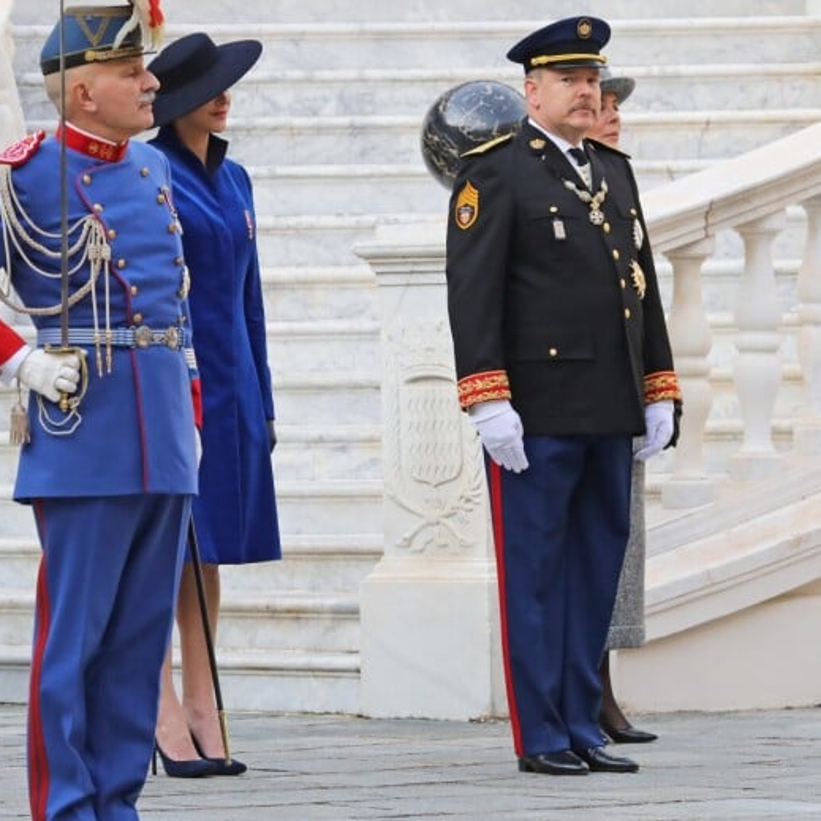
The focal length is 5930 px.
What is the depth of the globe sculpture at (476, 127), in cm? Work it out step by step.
Endpoints: (428, 170), (518, 91)
Actual size ≈ 32.9 cm
Size in the image = sqrt((518 - 428)^2 + (170 - 91)^2) = 120 px
Depth = focal length * actual size / size in the image = 5930 * 32.9 / 120 = 1625.8 cm
